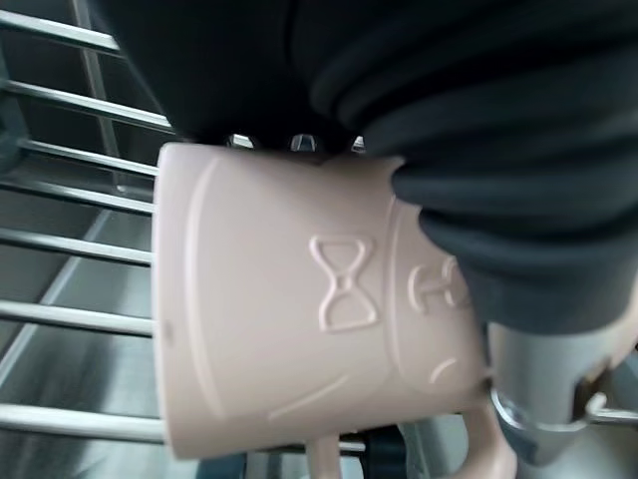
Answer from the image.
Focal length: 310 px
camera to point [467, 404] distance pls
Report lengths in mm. It's about 86 millimeters away.
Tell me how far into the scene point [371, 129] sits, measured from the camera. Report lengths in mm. I'd say 66 millimeters.
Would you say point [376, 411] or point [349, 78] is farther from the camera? Point [376, 411], by depth.
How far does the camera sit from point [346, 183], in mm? Roughly 78 millimeters from the viewpoint.
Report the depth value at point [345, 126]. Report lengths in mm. Roughly 69 millimeters from the viewpoint.
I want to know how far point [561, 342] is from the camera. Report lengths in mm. Somewhere near 69 millimeters.
